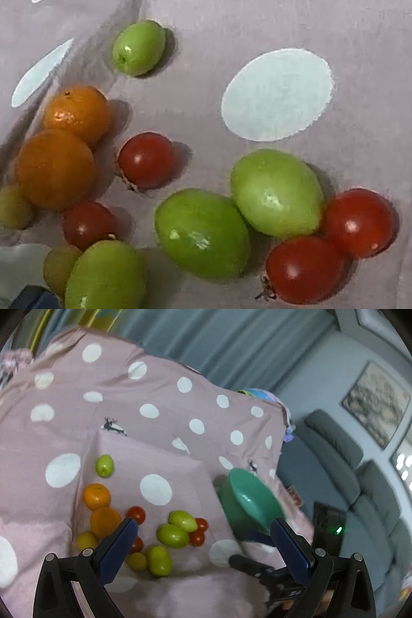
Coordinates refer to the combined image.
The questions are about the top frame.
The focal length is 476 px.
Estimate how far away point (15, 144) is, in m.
0.277
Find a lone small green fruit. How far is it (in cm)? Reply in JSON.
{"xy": [138, 47], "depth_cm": 31.0}
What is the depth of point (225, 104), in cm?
28.6
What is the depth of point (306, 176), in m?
0.202
